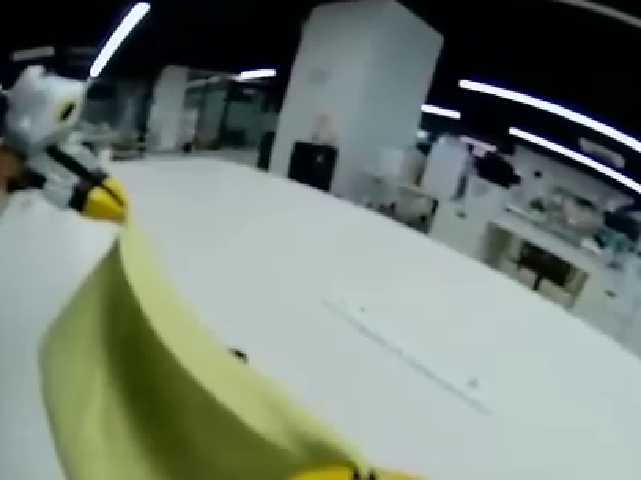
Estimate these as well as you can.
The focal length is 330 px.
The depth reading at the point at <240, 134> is 5223 mm.
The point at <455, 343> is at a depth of 424 mm.
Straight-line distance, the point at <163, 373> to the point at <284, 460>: 105 mm.
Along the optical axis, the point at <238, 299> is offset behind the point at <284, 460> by 316 mm.
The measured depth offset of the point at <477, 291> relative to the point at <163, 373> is 450 mm.
